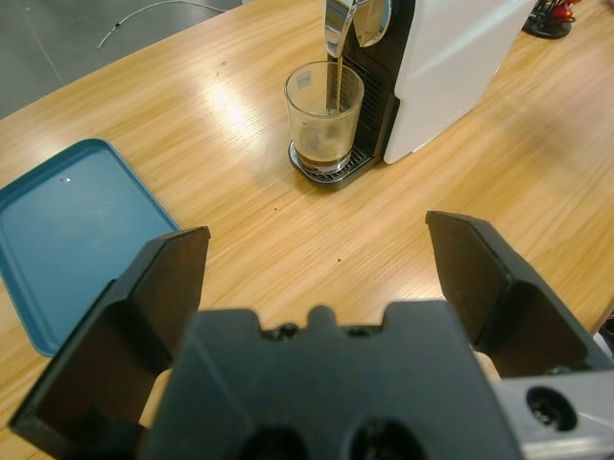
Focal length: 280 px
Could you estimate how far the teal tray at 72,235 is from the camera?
The depth is 321 millimetres.
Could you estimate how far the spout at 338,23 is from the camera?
The depth is 212 millimetres.
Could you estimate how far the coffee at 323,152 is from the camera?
The depth is 293 millimetres.
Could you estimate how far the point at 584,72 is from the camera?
The depth is 433 millimetres.
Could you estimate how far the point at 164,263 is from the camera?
The depth is 87 millimetres.
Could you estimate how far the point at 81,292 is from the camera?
The depth is 295 millimetres.
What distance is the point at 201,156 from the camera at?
Looks like 367 millimetres.
